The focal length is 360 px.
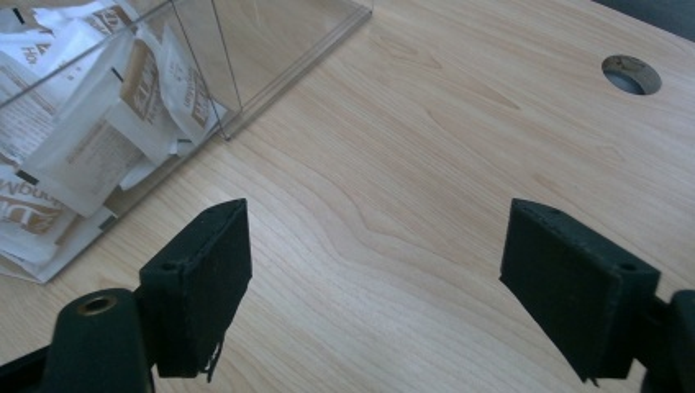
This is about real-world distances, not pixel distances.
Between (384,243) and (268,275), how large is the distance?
73 millimetres

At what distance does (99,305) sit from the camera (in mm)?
63

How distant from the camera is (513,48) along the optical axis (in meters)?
0.32

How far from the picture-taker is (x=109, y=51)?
0.609 feet

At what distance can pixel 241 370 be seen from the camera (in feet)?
0.61

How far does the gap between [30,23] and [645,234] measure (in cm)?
42.7

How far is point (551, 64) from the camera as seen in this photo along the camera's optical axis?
12.21 inches

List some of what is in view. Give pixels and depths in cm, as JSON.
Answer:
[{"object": "packets", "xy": [89, 130], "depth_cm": 17.5}]

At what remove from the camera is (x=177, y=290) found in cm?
6.4

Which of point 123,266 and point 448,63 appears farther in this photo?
point 448,63

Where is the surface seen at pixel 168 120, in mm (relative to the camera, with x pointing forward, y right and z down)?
(214, -108, -46)

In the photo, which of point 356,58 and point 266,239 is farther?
point 356,58

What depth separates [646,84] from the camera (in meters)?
0.31

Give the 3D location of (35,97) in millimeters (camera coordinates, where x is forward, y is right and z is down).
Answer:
(159, -140, -44)

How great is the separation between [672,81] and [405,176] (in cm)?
26.3

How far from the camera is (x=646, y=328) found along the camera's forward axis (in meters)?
0.06

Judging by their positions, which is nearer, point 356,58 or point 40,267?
point 40,267

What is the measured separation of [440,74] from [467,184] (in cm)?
10.6
